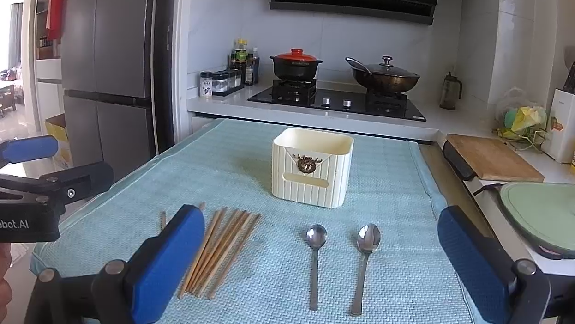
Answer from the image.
[request] Is the red-lidded pot near (295, 66) narrow enough to fit between the fingers when they open to 10 centimeters?
[reply] No.
[request] So the gripper opens to 8 centimeters. Is the cream utensil holder near (310, 172) narrow enough for it?
[reply] No.
[request] Hey, in this wrist-cam shot, is the stove near (284, 93) down or up from the green tray near (543, 210)?
[reply] Up.
[request] In the picture, would the stove near (284, 93) be moved right or left to get to the green tray near (543, 210)?
[reply] Right.
[request] I need the green tray near (543, 210) at the cream utensil holder near (310, 172). Do I move it left or right in the picture?
[reply] Left.
[request] Which way along the image's horizontal axis does the red-lidded pot near (295, 66) need to go to meet the green tray near (543, 210)? Reply with left or right.
[reply] Right.
[request] Pretend the robot grabs the cutting board near (492, 157) and brings it to the red-lidded pot near (295, 66). Does the gripper carry it left or right in the frame?
[reply] Left.
